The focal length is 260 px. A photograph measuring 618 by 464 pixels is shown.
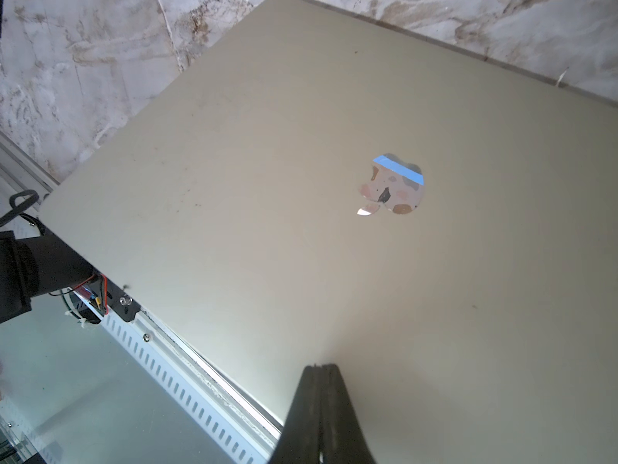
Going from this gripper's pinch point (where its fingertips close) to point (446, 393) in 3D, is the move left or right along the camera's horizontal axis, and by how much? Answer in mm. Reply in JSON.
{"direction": "right", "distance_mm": 39}

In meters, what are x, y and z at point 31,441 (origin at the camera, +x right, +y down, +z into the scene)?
(-0.534, 0.378, 0.534)

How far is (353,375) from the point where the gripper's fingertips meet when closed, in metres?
0.013

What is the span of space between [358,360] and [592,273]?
9.6cm

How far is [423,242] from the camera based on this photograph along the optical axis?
0.347ft

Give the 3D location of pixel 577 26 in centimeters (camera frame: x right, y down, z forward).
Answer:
(15.9, -11.3, 14.5)

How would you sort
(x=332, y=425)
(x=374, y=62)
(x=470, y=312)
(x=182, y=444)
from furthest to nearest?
(x=182, y=444) → (x=374, y=62) → (x=470, y=312) → (x=332, y=425)

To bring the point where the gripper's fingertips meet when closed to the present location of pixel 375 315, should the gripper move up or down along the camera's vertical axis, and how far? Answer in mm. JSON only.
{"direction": "up", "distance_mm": 22}

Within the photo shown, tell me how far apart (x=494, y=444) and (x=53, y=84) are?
526 mm

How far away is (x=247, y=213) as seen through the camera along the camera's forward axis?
0.394 ft

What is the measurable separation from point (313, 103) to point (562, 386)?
5.94 inches

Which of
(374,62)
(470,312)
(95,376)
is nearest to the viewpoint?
(470,312)

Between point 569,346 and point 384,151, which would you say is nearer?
point 569,346

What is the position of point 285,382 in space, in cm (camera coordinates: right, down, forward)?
(-0.8, 4.7, 8.8)

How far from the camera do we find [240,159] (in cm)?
13.1

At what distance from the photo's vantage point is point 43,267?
30.2 cm

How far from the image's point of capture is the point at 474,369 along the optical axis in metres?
0.085

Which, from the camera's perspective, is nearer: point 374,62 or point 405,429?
point 405,429

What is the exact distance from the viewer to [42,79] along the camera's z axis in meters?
0.357

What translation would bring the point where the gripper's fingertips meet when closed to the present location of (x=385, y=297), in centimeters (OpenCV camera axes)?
(2.4, -2.7, 0.2)

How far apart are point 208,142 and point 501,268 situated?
0.145m

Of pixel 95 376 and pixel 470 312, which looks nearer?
pixel 470 312

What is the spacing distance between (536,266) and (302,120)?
121 mm

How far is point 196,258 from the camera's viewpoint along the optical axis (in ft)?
0.378

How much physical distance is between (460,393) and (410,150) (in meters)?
0.096

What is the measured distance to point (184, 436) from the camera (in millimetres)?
345

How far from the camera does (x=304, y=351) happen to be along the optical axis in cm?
9.2
